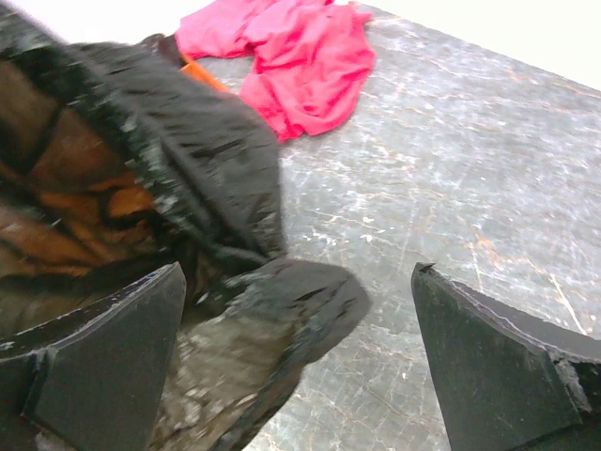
The point at (520, 89) lies at roughly 562 mm from the camera.
The camera is separated from the point at (410, 113) by 566 mm.
In the real scene, the point at (520, 89) and the point at (560, 111) are separated by 60 mm, point to point.
Measured in 3D, the distance from the point at (359, 206) to the point at (389, 104) is 174 mm.
Going straight from the point at (410, 113) to the point at (283, 164) covers 193 mm.
